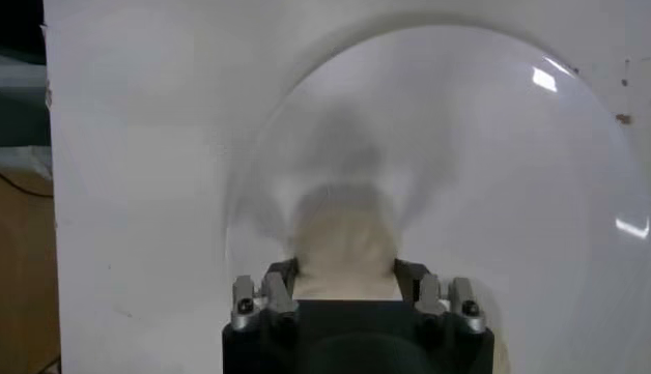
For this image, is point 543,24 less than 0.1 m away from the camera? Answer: nope
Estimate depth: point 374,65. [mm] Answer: About 232 mm.
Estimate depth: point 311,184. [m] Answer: About 0.25 m.
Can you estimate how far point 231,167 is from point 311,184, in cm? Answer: About 6 cm.
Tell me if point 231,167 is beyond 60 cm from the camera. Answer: nope
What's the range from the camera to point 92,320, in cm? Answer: Somewhere near 25 cm.
